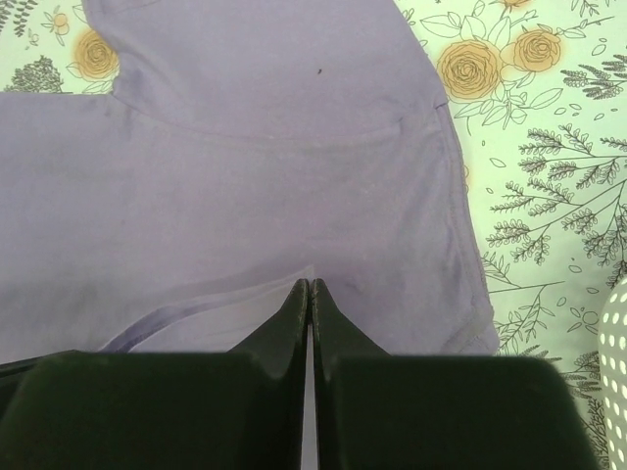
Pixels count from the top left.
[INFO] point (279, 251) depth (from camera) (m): 0.252
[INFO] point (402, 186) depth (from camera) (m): 0.241
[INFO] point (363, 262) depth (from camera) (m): 0.243
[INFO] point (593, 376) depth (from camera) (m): 0.219
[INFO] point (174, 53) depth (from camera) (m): 0.271
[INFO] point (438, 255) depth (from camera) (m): 0.235
